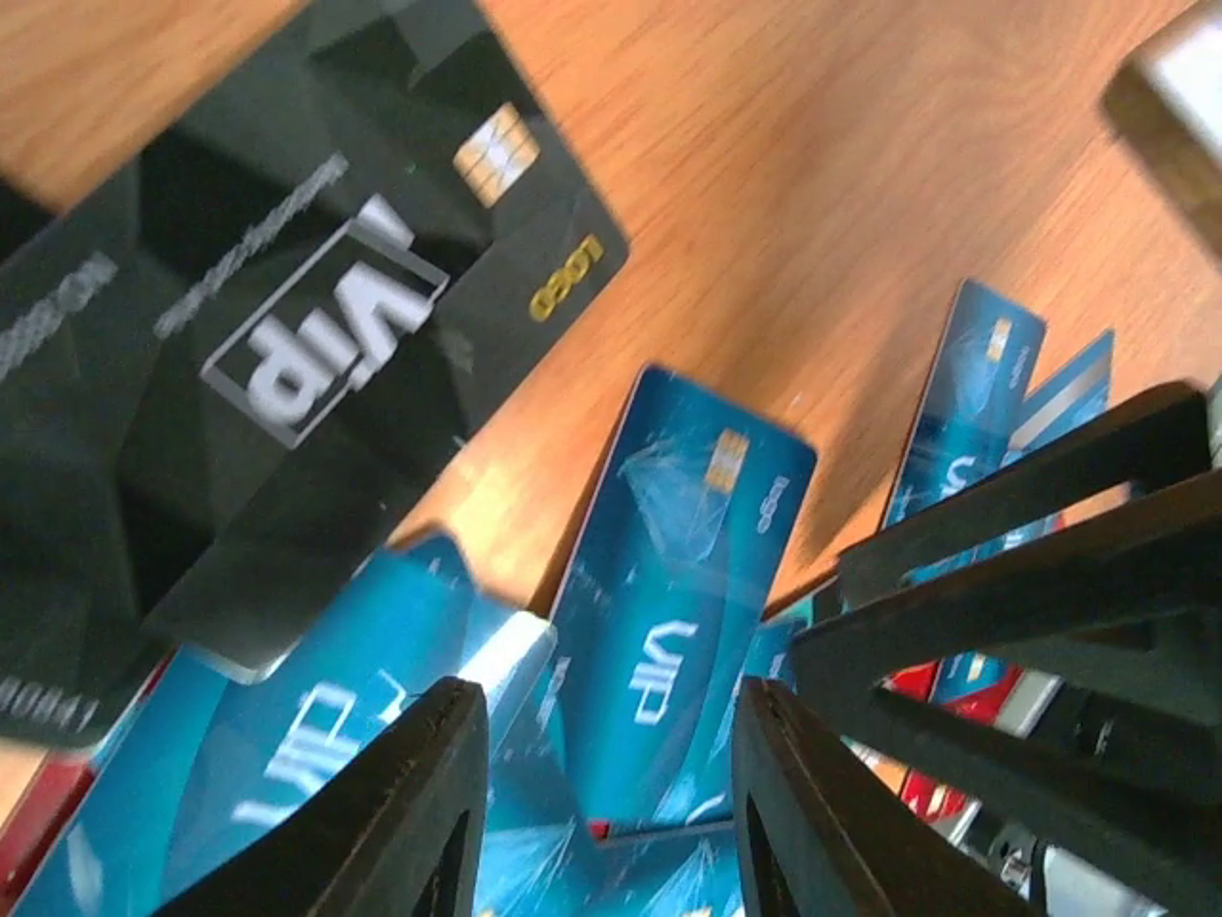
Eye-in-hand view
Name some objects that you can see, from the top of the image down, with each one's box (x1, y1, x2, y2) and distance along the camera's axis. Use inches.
1. black vip card: [0, 0, 626, 745]; 3.5 in
2. beige box: [1104, 0, 1222, 258]; 4.7 in
3. blue card pack: [882, 279, 1046, 581]; 7.9 in
4. blue card pack: [552, 367, 815, 825]; 5.6 in
5. blue card pack: [13, 537, 556, 917]; 3.9 in
6. blue card pack: [475, 678, 605, 917]; 5.4 in
7. blue card pack: [582, 825, 745, 917]; 6.6 in

